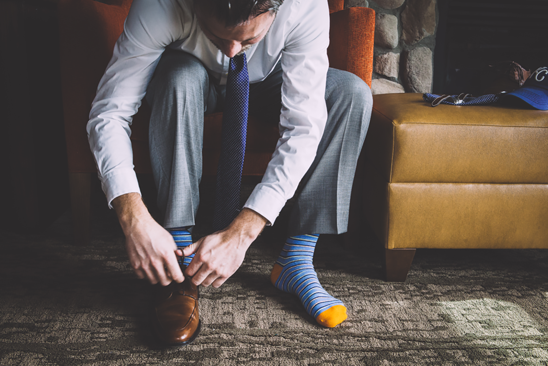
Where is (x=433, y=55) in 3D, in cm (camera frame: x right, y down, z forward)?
(77, -62, 177)

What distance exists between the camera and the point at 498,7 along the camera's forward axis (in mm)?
1726

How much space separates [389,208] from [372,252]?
0.90 ft

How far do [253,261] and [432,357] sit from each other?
19.9 inches

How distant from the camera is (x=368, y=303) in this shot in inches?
32.4

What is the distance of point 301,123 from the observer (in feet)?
2.42

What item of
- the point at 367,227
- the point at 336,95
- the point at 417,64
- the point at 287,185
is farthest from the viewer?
the point at 417,64

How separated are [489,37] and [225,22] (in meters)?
1.68

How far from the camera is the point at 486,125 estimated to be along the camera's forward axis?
2.79 feet

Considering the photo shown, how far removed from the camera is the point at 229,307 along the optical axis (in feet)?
2.59

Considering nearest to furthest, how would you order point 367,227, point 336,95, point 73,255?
point 336,95
point 73,255
point 367,227

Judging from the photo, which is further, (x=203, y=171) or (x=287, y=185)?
(x=203, y=171)

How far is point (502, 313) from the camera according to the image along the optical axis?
2.63 ft

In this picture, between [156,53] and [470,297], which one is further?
[470,297]

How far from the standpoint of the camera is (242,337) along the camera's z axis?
69cm

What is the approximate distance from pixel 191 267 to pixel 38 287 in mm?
466

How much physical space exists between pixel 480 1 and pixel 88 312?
2011 mm

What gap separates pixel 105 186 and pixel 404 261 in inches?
27.8

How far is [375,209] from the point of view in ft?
3.16

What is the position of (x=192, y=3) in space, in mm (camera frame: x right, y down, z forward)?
(-154, -338, 687)

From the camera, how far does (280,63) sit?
0.91m

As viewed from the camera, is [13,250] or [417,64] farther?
[417,64]

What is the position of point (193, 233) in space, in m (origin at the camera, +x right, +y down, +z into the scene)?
(-0.26, 0.16, 1.19)
